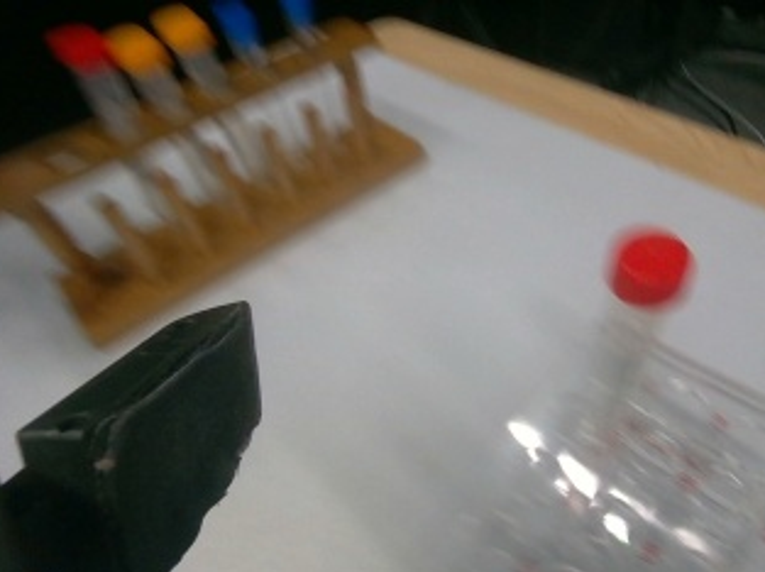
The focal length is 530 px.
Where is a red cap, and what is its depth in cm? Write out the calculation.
Position in the image: (653, 257)
Endpoints: (642, 306), (661, 231)
Size in pixels = √((661 − 642)² + (306 − 231)²) = 77 px
Real size ≈ 2.1 cm
Distance from the camera = focal length × real size ÷ size in pixels = 530 × 2.1 ÷ 77 = 14.5 cm
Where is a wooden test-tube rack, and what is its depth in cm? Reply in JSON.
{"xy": [120, 284], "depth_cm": 30.5}
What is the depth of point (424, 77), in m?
0.475
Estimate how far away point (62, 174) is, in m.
0.261
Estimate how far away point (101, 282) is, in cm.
30.6
